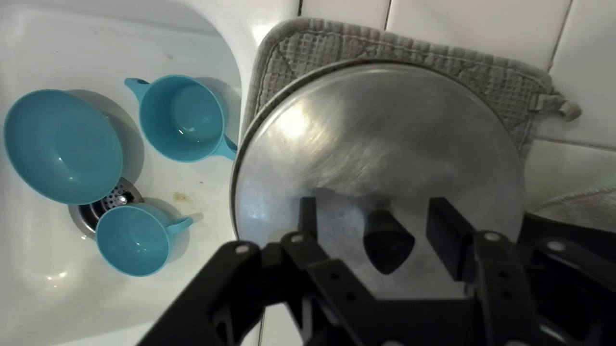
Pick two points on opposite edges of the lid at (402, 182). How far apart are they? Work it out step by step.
Actual size ≈ 14.5 cm
Edge pixels: (261, 122), (518, 231)
Size in the image = √((518 − 261)² + (231 − 122)²) = 279 px
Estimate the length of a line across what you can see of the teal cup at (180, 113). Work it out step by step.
Actual size ≈ 9.9 cm
Edge pixels: (177, 75), (184, 161)
Size in the image = √((184 − 177)² + (161 − 75)²) = 86 px
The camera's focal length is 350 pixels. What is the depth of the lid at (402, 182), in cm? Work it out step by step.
Depth = focal length × actual size / size in the image = 350 × 14.5 / 279 = 18.2 cm
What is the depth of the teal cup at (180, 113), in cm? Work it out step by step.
Depth = focal length × actual size / size in the image = 350 × 9.9 / 86 = 40.3 cm
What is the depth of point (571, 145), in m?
0.247
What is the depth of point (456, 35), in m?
0.231
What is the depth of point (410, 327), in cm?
8.2
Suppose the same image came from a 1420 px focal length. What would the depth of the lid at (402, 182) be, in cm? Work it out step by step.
Depth = focal length × actual size / size in the image = 1420 × 14.5 / 279 = 73.8 cm
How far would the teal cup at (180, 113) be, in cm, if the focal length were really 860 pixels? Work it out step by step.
Depth = focal length × actual size / size in the image = 860 × 9.9 / 86 = 99.0 cm
